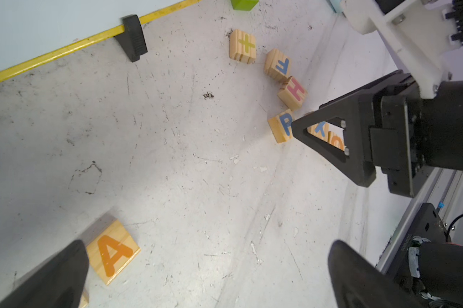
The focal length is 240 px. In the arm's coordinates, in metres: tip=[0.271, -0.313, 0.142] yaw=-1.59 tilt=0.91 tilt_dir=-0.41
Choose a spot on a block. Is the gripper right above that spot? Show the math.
Block: pixel (113, 252)
Going straight down, the gripper lands at: (146, 233)
Gap right in the picture ~ -0.026 m
Gap up in the picture ~ -0.010 m
Picture right, in the arm's axes = (cos(yaw), sin(yaw)) = (cos(-1.59), sin(-1.59)) = (-0.019, -1.000)
Picture up, in the arm's axes = (-sin(yaw), cos(yaw)) = (1.000, -0.019)
Move = gap right * picture right + gap up * picture up = -0.026 * (-0.019, -1.000) + (-0.010) * (1.000, -0.019) = (-0.010, 0.026) m
New position = tip + move = (0.271, -0.313) + (-0.010, 0.026) = (0.261, -0.287) m
Length of the move = sqrt((-0.010)**2 + 0.026**2) = 0.028 m
Lined up (within 0.02 m)? 0.028 >= 0.02, so no
